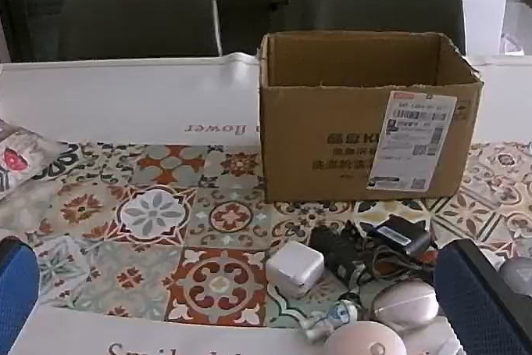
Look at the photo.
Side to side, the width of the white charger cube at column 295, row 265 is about 5.1 centimeters.
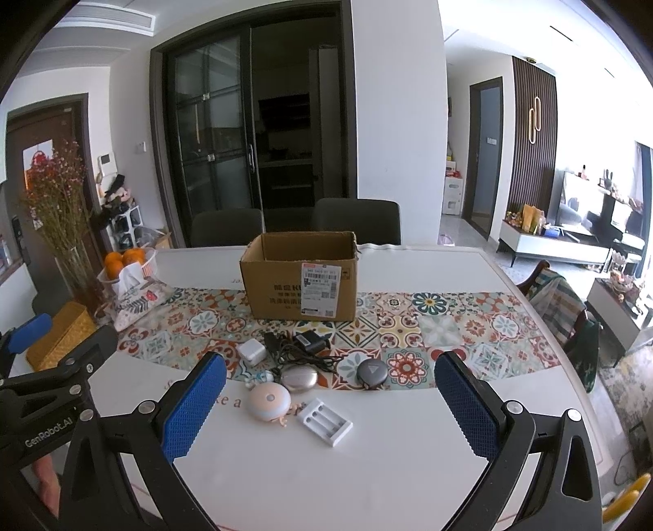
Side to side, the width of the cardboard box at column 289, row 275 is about 23.2 centimeters.
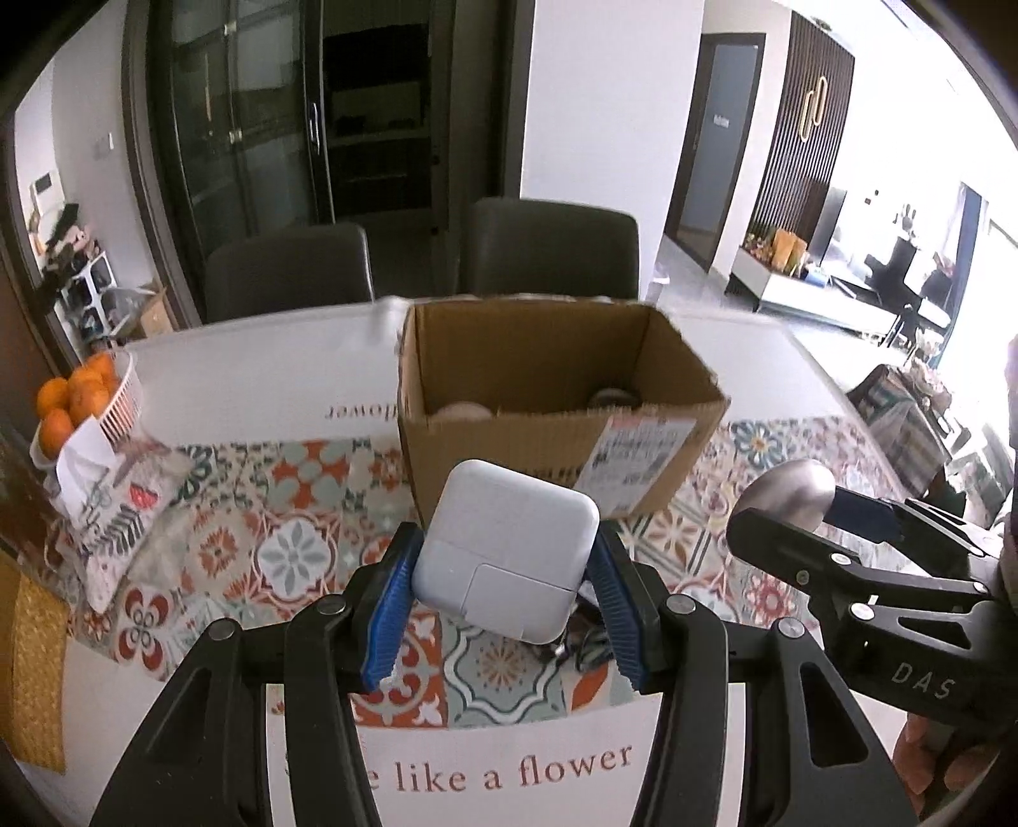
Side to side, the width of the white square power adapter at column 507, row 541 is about 4.3 centimeters.
